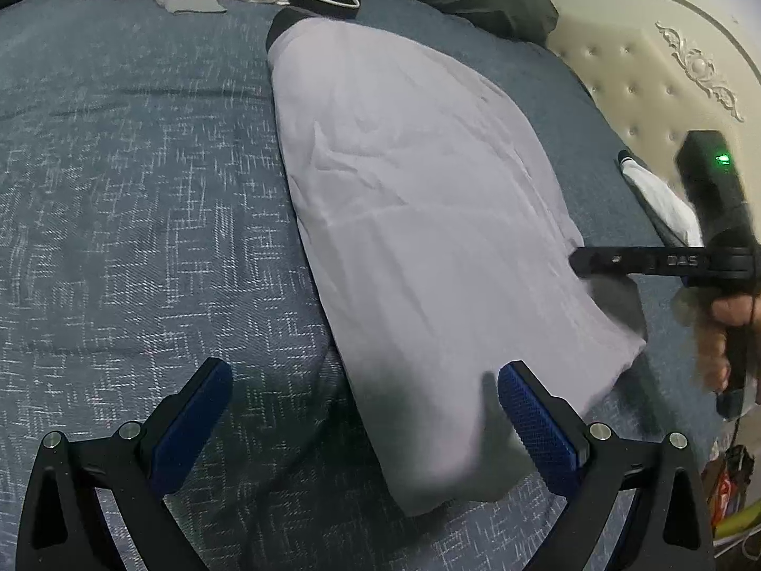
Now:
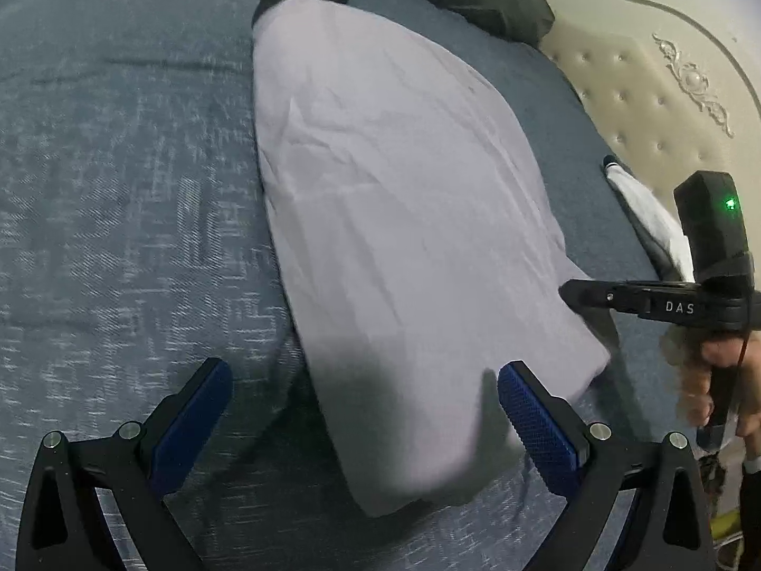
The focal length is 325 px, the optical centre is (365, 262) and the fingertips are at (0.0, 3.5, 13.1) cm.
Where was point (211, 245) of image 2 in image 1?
[249, 269]
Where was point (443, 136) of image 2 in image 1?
[460, 149]
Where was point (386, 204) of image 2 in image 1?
[414, 221]
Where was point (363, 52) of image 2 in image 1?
[378, 71]
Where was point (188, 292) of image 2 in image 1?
[230, 315]
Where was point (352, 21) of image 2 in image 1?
[366, 41]
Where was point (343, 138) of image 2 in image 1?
[369, 162]
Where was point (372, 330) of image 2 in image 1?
[404, 341]
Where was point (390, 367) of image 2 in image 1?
[418, 373]
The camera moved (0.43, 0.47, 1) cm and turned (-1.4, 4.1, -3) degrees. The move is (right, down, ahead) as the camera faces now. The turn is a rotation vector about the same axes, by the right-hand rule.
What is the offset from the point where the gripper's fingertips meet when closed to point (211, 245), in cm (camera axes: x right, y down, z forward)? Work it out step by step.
In image 1: (249, 269)
Lens distortion: too large to triangulate
Depth by eye: about 15.5 cm
Right of the camera: about -8.0 cm
Down from the camera: about -0.9 cm
Offset = (right, down, depth) - fingertips = (-8.0, -0.9, 15.5) - (0.0, 3.5, 13.1) = (-8.0, -4.4, 2.4) cm
Is that point where the fingertips would close? no
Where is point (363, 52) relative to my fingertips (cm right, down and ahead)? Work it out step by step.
In image 1: (378, 71)
Lens distortion: too large to triangulate
Depth by eye: about 19.4 cm
Right of the camera: about -0.1 cm
Down from the camera: about -14.8 cm
Offset = (right, down, depth) - fingertips = (-0.1, -14.8, 19.4) - (0.0, 3.5, 13.1) = (-0.1, -18.3, 6.3) cm
Is that point where the fingertips would close? no
